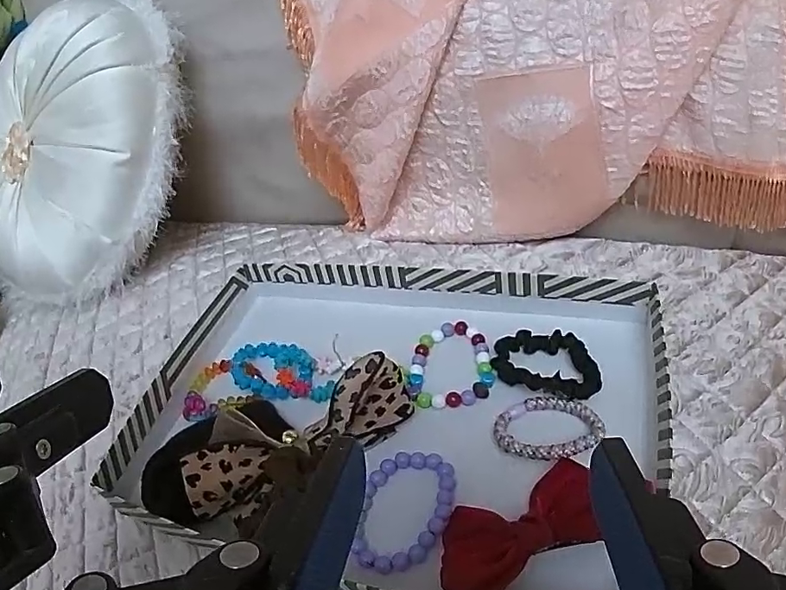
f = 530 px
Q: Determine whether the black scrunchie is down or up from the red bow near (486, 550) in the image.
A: up
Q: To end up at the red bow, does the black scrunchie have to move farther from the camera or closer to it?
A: closer
